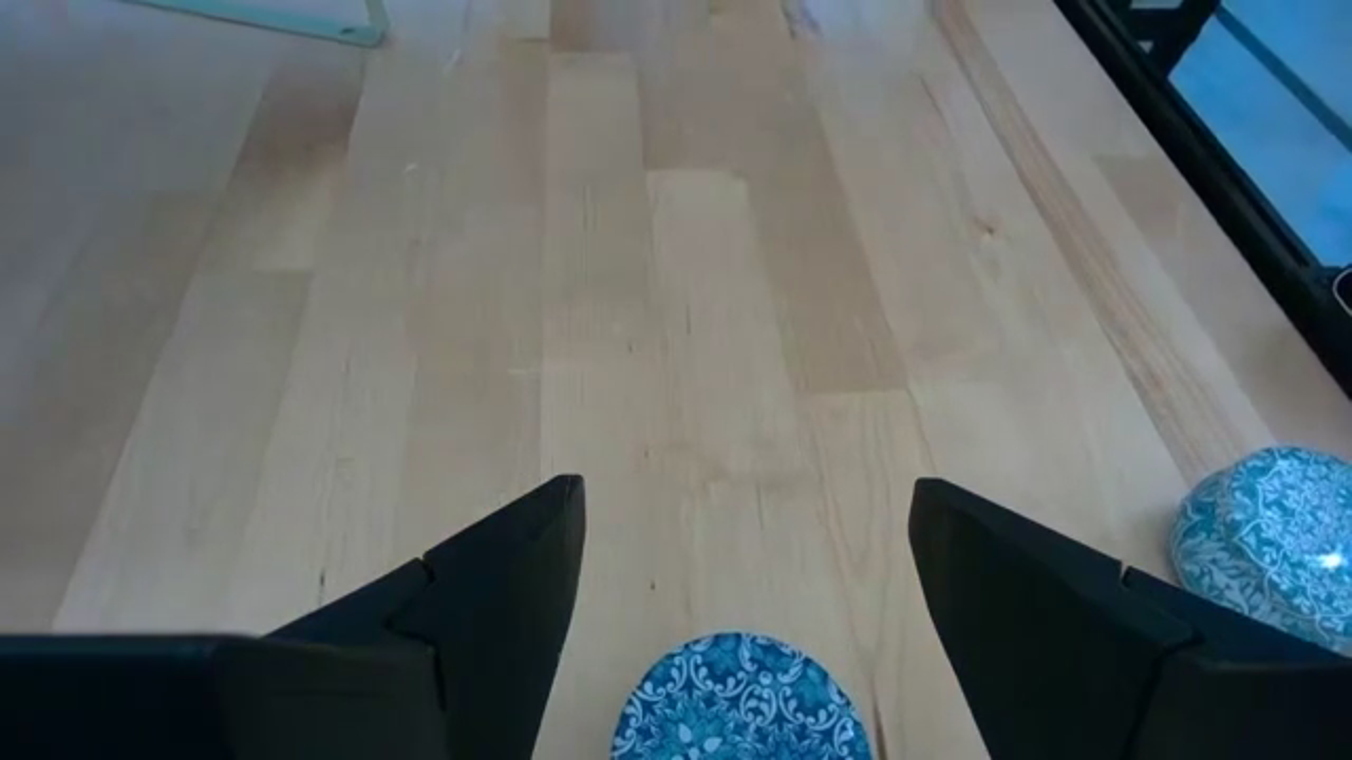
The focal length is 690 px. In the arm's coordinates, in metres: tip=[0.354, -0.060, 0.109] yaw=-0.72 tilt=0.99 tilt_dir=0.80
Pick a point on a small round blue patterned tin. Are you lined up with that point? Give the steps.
Small round blue patterned tin: pixel (734, 699)
Going straight down, the gripper lands at: (700, 649)
Error right in the image: about 0.008 m
Error up in the image: about -0.013 m
Image right, in the arm's axes = (cos(yaw), sin(yaw)) = (cos(-0.72), sin(-0.72)) = (0.752, -0.659)
Image up, in the arm's axes = (-sin(yaw), cos(yaw)) = (0.659, 0.752)
Move = error right * image right + error up * image up = 0.008 * (0.752, -0.659) + (-0.013) * (0.659, 0.752) = (-0.003, -0.015) m
Target = tip + move = (0.354, -0.060) + (-0.003, -0.015) = (0.351, -0.075) m
Distance to move = sqrt((-0.003)^2 + (-0.015)^2) = 0.015 m
Lined up (within 0.02 m)? 0.015 < 0.02, so yes
